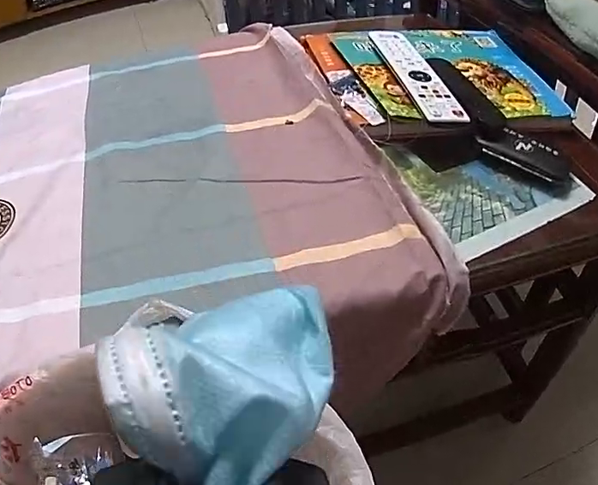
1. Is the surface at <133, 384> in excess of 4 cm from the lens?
Yes.
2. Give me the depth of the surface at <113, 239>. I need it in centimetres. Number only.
44
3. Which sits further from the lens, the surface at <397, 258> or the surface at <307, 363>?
surface at <397, 258>
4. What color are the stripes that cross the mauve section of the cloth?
Pale yellow-orange
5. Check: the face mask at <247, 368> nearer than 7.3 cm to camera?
No.
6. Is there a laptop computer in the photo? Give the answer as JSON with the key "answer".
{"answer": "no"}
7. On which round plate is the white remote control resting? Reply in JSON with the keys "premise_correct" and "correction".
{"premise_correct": false, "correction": "The white remote control is not on a round plate; it is lying on a colorful book or magazine."}
